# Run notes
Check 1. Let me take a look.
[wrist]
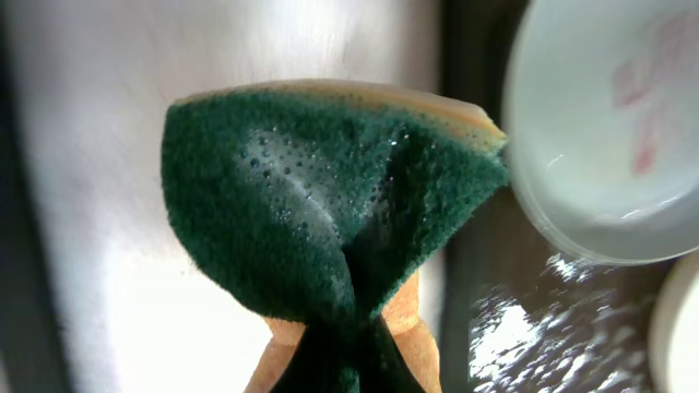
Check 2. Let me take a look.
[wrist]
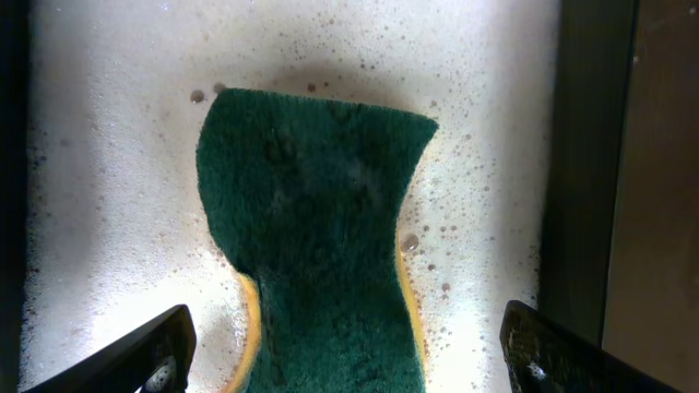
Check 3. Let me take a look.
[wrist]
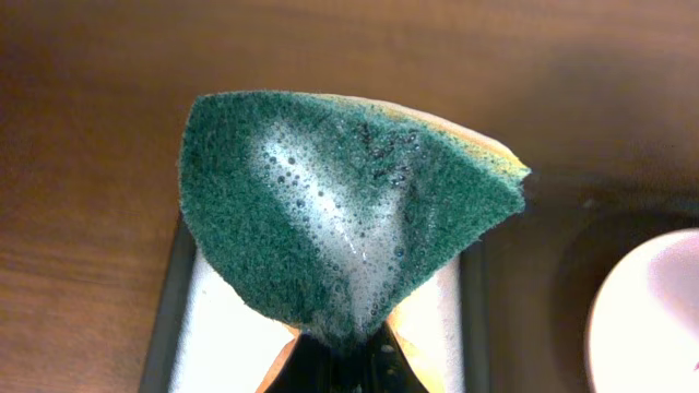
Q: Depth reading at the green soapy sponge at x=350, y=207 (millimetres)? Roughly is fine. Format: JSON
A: {"estimate_mm": 75}
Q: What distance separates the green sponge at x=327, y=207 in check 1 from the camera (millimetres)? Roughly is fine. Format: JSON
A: {"estimate_mm": 78}
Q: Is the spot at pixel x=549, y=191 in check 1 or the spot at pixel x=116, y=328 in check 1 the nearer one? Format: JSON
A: {"estimate": "spot at pixel x=116, y=328 in check 1"}
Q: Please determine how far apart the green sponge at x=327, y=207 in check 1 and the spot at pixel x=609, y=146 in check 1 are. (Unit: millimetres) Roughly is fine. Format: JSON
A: {"estimate_mm": 183}
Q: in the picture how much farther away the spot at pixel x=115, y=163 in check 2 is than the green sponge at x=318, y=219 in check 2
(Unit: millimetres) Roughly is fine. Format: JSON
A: {"estimate_mm": 26}
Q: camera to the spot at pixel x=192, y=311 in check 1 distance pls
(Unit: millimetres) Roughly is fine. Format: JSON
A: {"estimate_mm": 167}
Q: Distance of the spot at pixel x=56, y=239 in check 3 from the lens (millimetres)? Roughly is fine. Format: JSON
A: {"estimate_mm": 240}
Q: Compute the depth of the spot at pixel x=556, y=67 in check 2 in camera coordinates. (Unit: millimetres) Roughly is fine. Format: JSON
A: {"estimate_mm": 129}
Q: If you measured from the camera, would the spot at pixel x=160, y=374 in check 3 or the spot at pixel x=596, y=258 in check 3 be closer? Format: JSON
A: {"estimate": "spot at pixel x=160, y=374 in check 3"}
